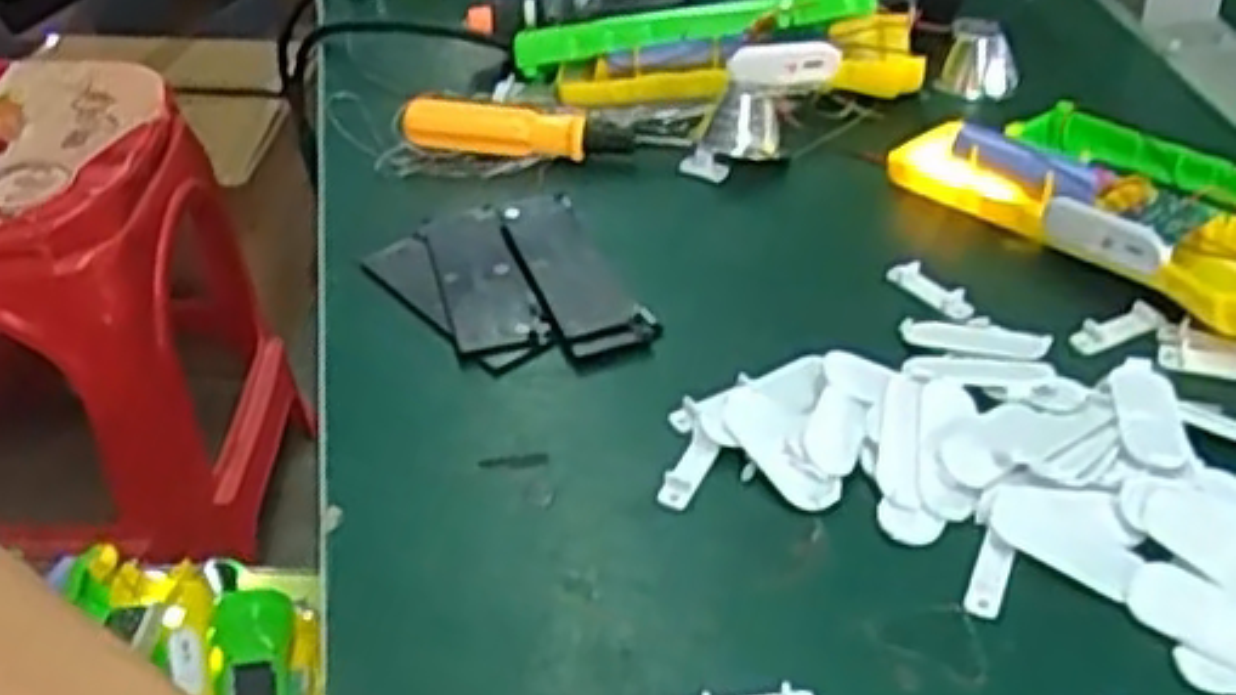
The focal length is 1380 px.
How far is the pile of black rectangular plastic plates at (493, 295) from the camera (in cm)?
52.6
